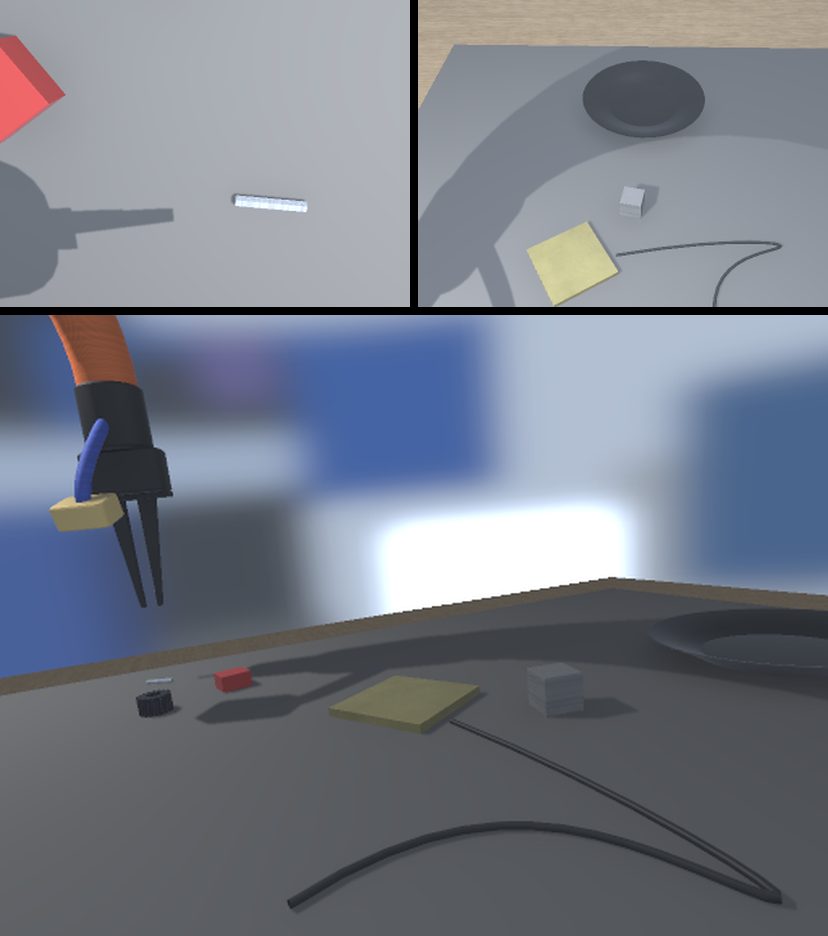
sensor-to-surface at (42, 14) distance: 18.8 centimetres.
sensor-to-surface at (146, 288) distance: 22.5 centimetres.
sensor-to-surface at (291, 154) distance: 19.7 centimetres.
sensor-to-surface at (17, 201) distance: 21.6 centimetres.
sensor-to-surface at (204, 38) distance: 18.5 centimetres.
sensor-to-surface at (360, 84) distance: 18.5 centimetres.
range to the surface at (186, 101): 19.4 centimetres.
